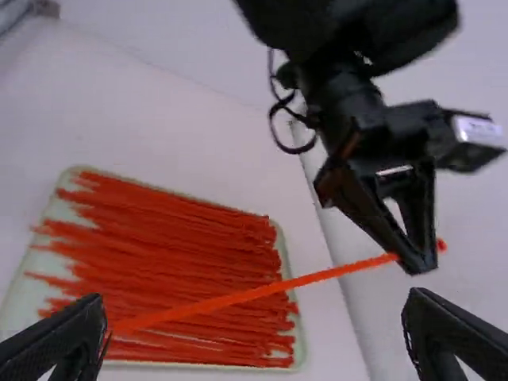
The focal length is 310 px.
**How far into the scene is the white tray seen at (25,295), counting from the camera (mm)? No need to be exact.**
In camera coordinates, the white tray seen at (25,295) has a depth of 321 millimeters.

